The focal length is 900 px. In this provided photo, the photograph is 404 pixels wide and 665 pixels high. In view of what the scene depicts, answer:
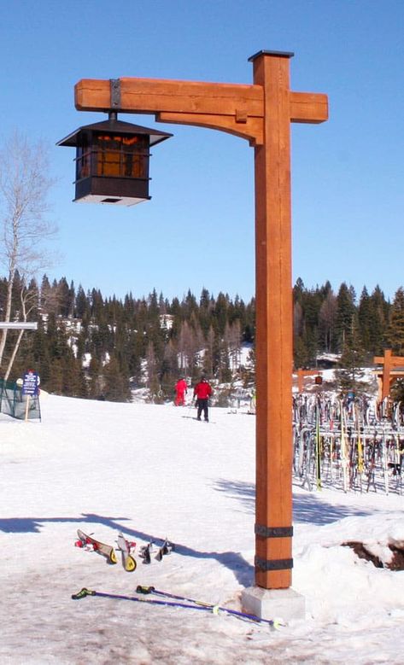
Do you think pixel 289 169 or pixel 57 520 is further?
pixel 57 520

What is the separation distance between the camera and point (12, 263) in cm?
4094

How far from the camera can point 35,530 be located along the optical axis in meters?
11.0

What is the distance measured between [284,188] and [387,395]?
21.1 metres

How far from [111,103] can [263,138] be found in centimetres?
125

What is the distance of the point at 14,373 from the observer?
69.4 meters

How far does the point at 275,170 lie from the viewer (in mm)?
7195

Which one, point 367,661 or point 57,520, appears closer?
point 367,661

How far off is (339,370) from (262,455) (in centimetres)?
7276

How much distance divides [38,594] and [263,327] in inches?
116

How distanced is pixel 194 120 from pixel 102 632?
13.1 feet

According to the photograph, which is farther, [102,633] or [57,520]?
[57,520]

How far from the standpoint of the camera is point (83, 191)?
7664mm

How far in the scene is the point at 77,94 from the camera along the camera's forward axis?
7184mm

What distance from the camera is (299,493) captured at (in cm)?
1680

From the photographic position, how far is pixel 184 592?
24.5ft

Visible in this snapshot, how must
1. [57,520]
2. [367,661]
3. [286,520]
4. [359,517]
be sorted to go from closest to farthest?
[367,661] < [286,520] < [359,517] < [57,520]

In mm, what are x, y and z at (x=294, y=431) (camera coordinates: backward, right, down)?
(-19391, 1981, 2128)

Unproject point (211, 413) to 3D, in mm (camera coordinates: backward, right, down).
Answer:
(-34688, 361, 3117)

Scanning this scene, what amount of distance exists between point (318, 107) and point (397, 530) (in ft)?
12.9

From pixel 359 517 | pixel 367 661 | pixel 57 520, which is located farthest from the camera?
pixel 57 520

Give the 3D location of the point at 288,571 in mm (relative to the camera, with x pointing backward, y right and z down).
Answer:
(-7000, 669, 1854)

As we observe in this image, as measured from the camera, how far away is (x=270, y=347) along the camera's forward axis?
23.0ft
